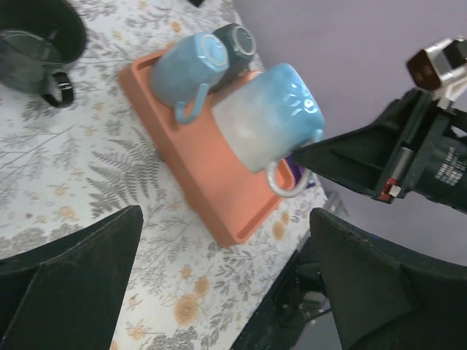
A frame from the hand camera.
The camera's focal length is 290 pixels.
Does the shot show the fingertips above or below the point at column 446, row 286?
The fingertips appear above the point at column 446, row 286 in the shot.
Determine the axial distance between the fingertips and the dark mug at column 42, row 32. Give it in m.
I'd say 0.274 m.
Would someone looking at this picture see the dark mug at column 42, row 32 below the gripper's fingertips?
No.
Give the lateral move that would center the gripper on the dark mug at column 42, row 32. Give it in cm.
22.6 cm to the left.
